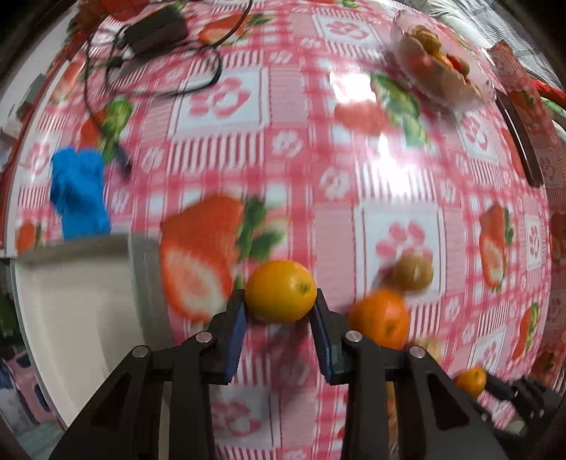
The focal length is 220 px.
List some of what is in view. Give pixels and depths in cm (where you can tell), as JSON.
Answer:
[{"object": "tangerine", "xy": [380, 318], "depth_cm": 9.9}, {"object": "white tray", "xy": [78, 301]}, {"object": "small orange kumquat", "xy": [281, 290], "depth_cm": 9.6}, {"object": "longan", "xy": [412, 272], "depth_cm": 10.6}, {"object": "blue glove", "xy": [80, 191]}]

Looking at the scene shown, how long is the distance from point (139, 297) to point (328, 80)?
0.200m

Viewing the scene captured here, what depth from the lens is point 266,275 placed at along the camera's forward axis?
0.101 m

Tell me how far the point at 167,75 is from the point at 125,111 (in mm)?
52

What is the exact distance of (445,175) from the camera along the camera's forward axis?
13.3 centimetres

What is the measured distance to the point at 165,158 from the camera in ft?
0.439

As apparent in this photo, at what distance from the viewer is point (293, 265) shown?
0.338ft

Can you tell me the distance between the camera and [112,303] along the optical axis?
0.406ft

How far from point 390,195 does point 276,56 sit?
0.152 meters

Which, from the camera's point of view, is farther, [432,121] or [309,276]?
[432,121]

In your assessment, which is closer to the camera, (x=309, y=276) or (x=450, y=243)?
(x=309, y=276)

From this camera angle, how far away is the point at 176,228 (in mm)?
131

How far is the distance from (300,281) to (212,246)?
62mm

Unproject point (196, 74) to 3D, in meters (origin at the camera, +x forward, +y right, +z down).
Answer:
(0.140, -0.071, -0.146)

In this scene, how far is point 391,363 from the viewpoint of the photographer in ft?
0.194

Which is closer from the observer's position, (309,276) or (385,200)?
(309,276)

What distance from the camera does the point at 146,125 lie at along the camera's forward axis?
0.447ft

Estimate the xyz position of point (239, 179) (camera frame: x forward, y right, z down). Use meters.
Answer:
(0.132, -0.024, -0.039)
